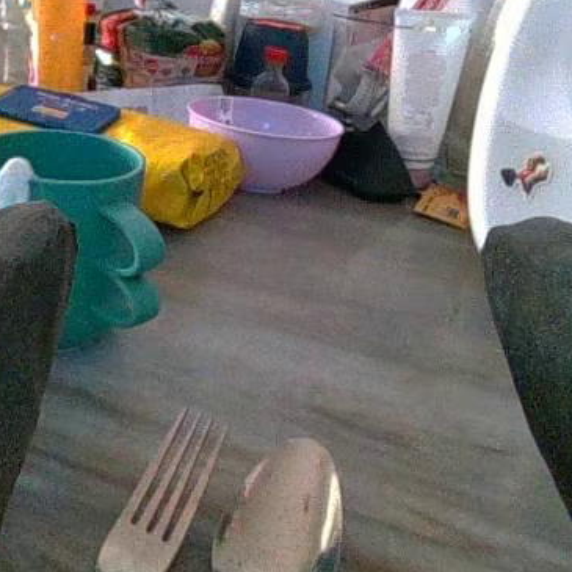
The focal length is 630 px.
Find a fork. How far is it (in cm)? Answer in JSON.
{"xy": [163, 505], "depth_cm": 23.1}
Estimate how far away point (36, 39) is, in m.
0.605
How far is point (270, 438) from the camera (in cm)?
27.4
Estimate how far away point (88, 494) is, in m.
0.233
